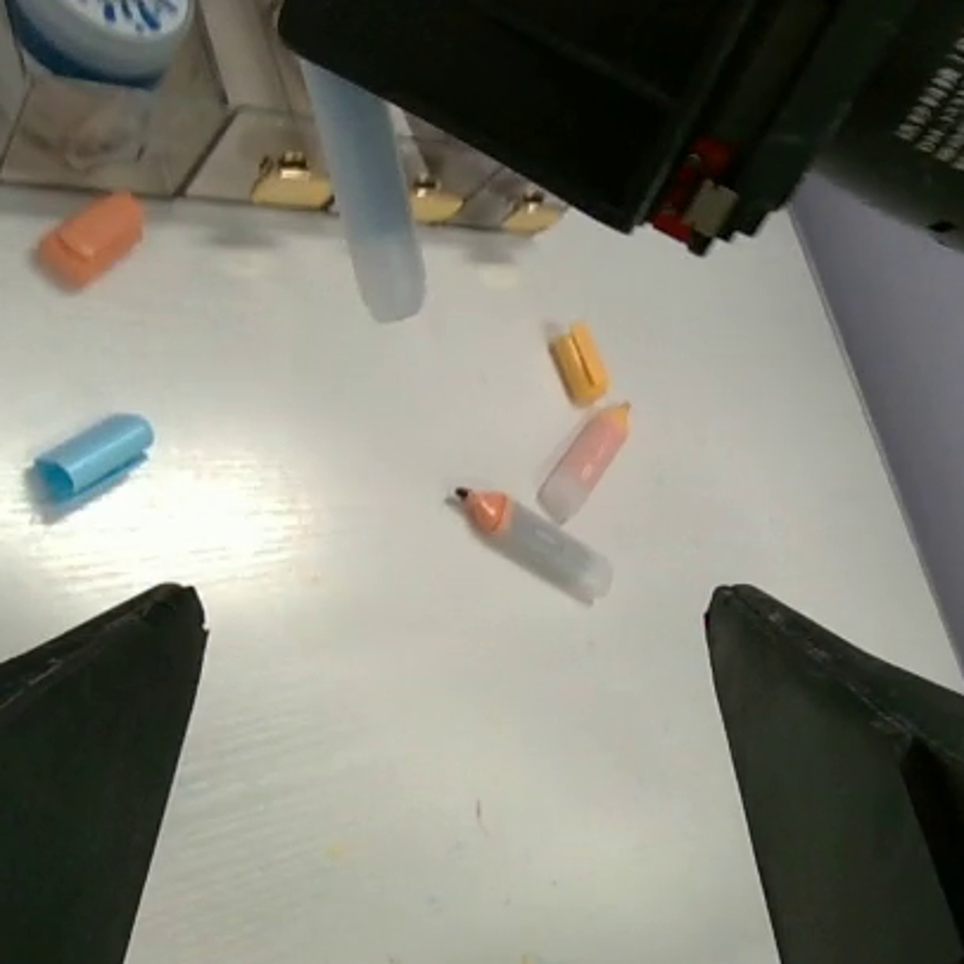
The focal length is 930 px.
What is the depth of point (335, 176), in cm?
19.6
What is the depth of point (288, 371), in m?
0.425
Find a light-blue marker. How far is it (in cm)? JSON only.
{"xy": [357, 136], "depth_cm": 19.1}
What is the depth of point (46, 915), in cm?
9.8
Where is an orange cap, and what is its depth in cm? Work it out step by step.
Pixel: (89, 243)
Opposite edges: (49, 270), (142, 208)
Apparent size = sqrt((142 - 49)**2 + (270 - 208)**2) = 112 px
Real size ~ 4.6 cm
Depth = focal length * real size / apparent size = 930 * 4.6 / 112 = 38.2 cm
